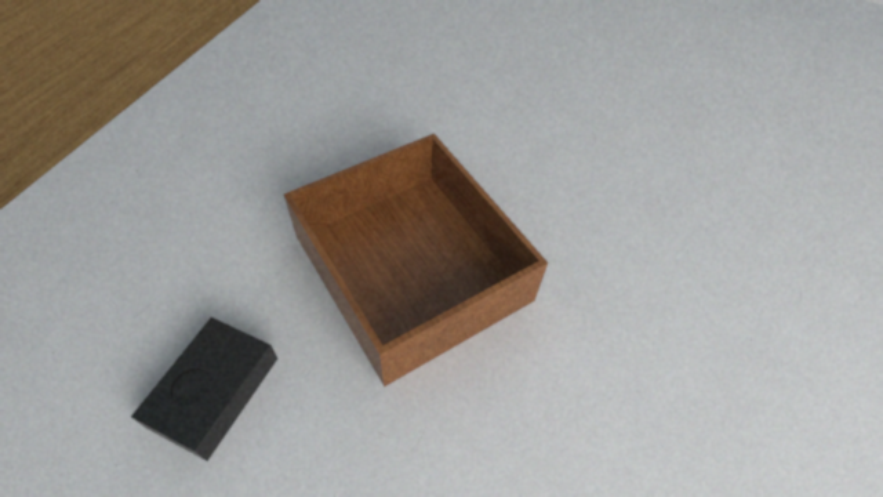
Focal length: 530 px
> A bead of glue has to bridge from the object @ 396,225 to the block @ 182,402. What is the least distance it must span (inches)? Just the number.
2.8
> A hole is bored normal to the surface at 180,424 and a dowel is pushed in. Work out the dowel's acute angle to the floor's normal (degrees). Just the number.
0
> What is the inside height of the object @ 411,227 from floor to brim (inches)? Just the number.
2.5
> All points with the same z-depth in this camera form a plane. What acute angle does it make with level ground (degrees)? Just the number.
36
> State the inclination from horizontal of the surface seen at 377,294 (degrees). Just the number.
0
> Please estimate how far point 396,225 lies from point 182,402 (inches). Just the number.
10.4
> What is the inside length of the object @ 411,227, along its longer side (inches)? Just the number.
7.3
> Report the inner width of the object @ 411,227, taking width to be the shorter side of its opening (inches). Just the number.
6.3
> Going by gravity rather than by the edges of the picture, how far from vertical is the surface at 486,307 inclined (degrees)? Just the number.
0
